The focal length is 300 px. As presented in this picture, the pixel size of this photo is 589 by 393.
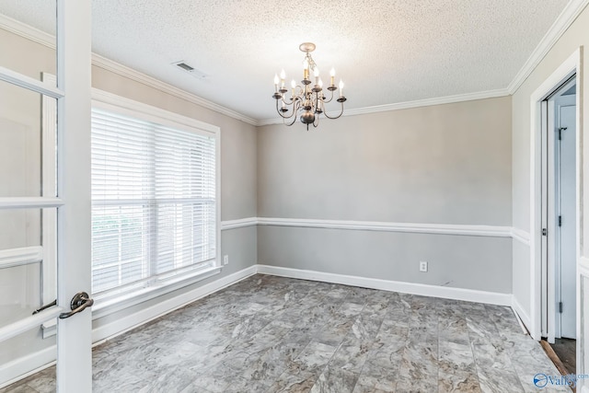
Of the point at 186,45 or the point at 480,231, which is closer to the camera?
the point at 186,45

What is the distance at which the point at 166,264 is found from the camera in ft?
10.7

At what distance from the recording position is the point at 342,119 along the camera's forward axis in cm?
422

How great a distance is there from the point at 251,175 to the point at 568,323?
3954 millimetres

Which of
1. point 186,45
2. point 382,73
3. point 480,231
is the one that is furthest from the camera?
point 480,231

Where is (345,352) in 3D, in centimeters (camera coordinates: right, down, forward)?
(41, 126, 246)

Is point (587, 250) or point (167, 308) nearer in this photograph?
point (587, 250)

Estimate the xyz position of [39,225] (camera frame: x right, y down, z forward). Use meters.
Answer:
(-0.85, 0.09, 1.01)

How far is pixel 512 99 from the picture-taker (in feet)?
11.1

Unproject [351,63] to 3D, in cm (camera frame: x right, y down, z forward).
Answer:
(51, -118, 271)

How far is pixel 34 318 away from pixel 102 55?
2.37 metres

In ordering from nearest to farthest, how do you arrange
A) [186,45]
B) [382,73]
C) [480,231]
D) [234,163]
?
[186,45] < [382,73] < [480,231] < [234,163]

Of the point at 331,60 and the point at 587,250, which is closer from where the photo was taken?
the point at 587,250

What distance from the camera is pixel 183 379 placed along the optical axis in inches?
83.0

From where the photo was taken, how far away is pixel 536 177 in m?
2.59

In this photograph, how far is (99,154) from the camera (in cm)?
260

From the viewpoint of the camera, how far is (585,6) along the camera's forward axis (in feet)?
5.87

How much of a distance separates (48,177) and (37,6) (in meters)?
1.39

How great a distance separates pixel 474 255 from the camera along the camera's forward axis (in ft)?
11.7

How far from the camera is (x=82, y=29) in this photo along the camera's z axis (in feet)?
3.30

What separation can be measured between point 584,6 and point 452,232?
243cm

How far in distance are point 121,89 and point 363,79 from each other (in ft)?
7.58

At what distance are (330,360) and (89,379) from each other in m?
1.75
